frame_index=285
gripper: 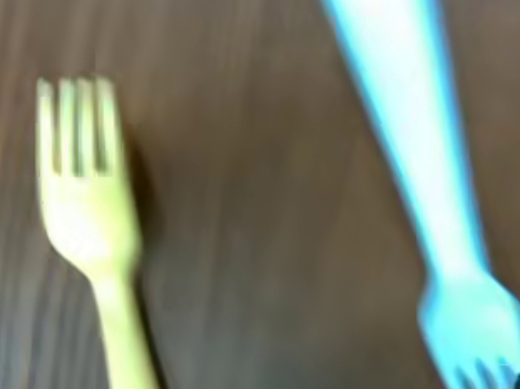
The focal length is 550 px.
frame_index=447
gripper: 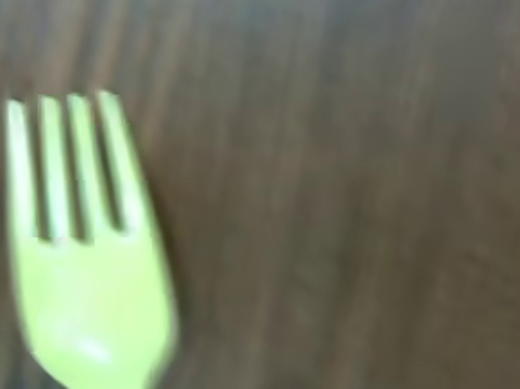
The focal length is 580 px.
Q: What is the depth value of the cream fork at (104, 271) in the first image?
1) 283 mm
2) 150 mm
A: 2)
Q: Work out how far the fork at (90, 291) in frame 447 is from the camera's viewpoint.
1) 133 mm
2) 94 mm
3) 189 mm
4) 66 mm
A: 2)
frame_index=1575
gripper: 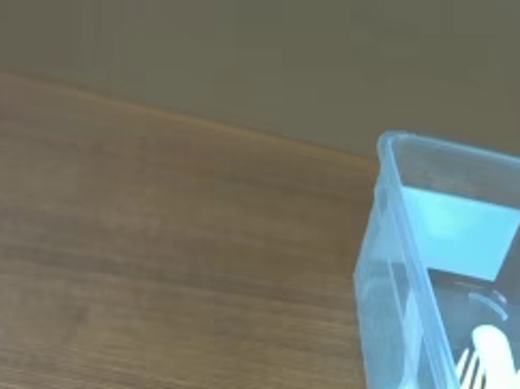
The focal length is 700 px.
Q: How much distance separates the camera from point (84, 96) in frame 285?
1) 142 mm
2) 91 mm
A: 1)
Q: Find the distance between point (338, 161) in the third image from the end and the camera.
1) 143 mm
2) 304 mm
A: 1)
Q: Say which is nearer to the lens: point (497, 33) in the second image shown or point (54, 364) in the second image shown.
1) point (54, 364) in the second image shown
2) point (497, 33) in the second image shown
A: 1)
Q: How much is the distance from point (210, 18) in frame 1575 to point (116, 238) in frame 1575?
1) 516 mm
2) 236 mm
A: 2)
